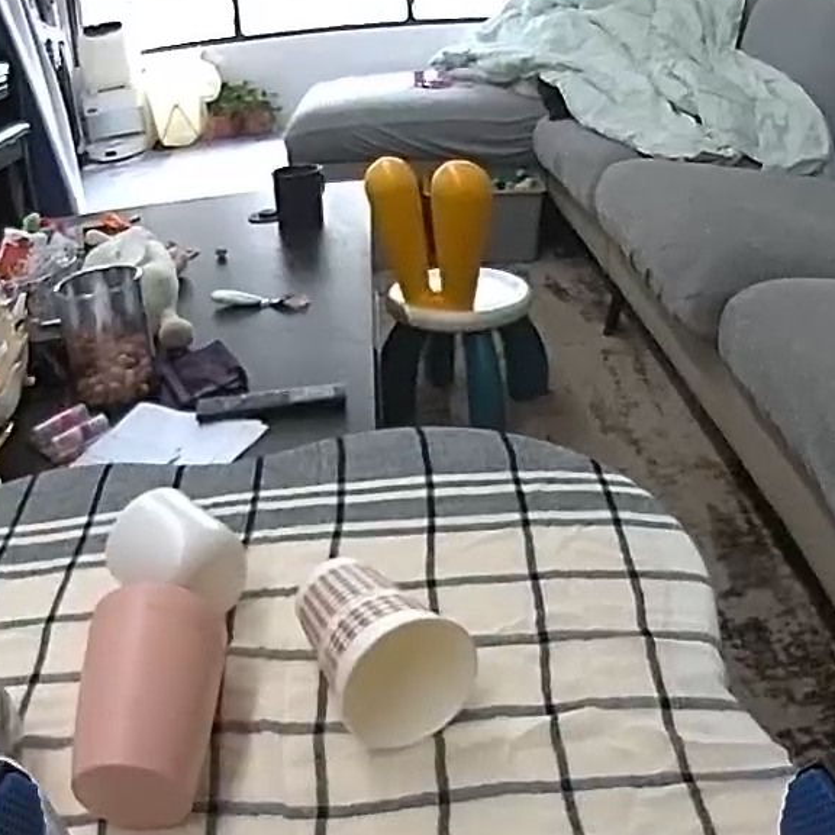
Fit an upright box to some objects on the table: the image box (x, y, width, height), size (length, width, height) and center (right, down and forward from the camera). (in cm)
1. pink tumbler: [72, 583, 156, 246], [10.0, 6.2, 6.6], [-12.5, 14.2, 39.8] cm
2. paper cup: [296, 557, 181, 194], [9.6, 6.6, 6.7], [-2.8, 11.7, 43.1] cm

